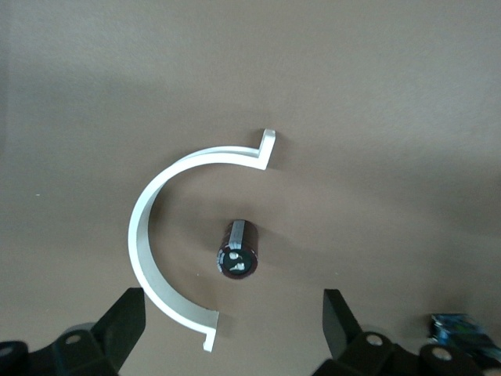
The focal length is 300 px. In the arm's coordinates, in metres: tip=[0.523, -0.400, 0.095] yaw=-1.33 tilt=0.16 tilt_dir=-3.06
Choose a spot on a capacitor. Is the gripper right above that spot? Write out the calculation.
Capacitor: at (239, 249)
Spot straight below the gripper: (240, 260)
Error right in the image ≈ 0.000 m
Error up in the image ≈ 0.009 m
Image right, in the arm's axes = (cos(yaw), sin(yaw)) = (cos(-1.33), sin(-1.33)) = (0.238, -0.971)
Image up, in the arm's axes = (-sin(yaw), cos(yaw)) = (0.971, 0.238)
Move = error right * image right + error up * image up = 0.000 * (0.238, -0.971) + 0.009 * (0.971, 0.238) = (0.009, 0.002) m
Goal = tip + move = (0.523, -0.400) + (0.009, 0.002) = (0.532, -0.398) m
Distance to move = sqrt(0.009^2 + 0.002^2) = 0.009 m
Lined up (within 0.02 m)? 0.009 < 0.02, so yes
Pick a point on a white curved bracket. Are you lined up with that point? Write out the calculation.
White curved bracket: at (139, 238)
Spot straight below the gripper: (240, 260)
Error right in the image ≈ -0.083 m
Error up in the image ≈ 0.005 m
Image right, in the arm's axes = (cos(yaw), sin(yaw)) = (cos(-1.33), sin(-1.33)) = (0.238, -0.971)
Image up, in the arm's axes = (-sin(yaw), cos(yaw)) = (0.971, 0.238)
Move = error right * image right + error up * image up = -0.083 * (0.238, -0.971) + 0.005 * (0.971, 0.238) = (-0.015, 0.082) m
Goal = tip + move = (0.523, -0.400) + (-0.015, 0.082) = (0.508, -0.318) m
Distance to move = sqrt((-0.015)^2 + 0.082^2) = 0.083 m
Lined up (within 0.02 m)? 0.083 >= 0.02, so no
